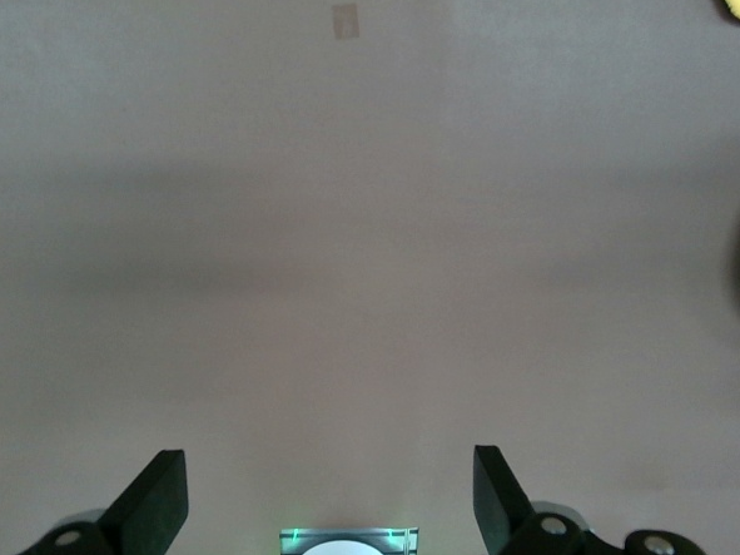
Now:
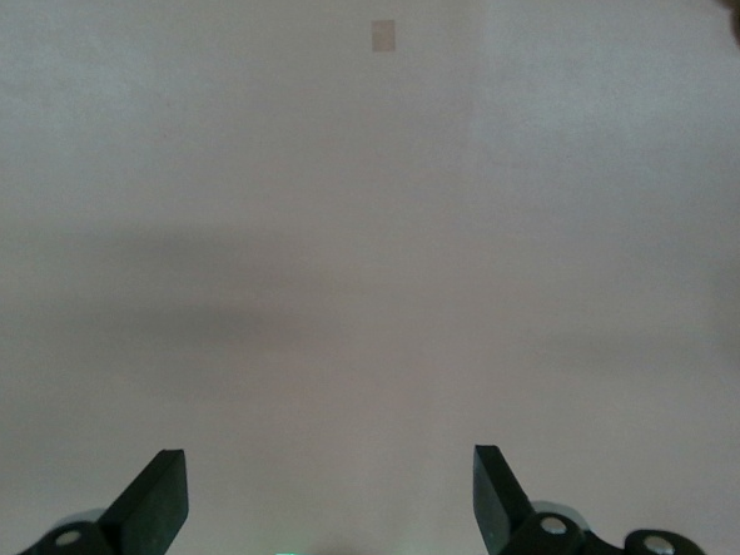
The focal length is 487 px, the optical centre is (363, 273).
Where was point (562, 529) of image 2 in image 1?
on the gripper
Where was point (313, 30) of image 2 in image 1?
[271, 19]
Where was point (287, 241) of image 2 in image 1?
[264, 240]
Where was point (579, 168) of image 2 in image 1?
[555, 148]
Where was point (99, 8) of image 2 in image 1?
[34, 7]
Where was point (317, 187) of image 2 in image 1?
[289, 184]
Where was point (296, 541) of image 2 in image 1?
[298, 517]
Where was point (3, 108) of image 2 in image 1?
out of view
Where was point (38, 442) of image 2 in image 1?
[38, 449]
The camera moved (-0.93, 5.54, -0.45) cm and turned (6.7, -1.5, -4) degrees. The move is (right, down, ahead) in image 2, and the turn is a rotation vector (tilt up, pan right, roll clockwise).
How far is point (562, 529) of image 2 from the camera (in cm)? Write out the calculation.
In image 1: it moves with the camera, so can't triangulate
Estimated depth ≈ 10.1 cm
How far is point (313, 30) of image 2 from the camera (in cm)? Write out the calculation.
In image 1: (271, 19)
Lens distortion: small
With the camera's turn undone = (271, 19) rotated by (-6.7, 1.5, 4) degrees = (304, 83)
Disparity in y = 83 - 30 = 53 px
Pixels from centre = 83 - 273 = -190 px
Depth = (focal length × move down - pixels from centre × move ahead) / disparity = (487 × 5.54 - (-190) × (-0.45)) / 53 = (2697.98 - 85.5) / 53 = 2612.48 / 53 = 49.3 cm
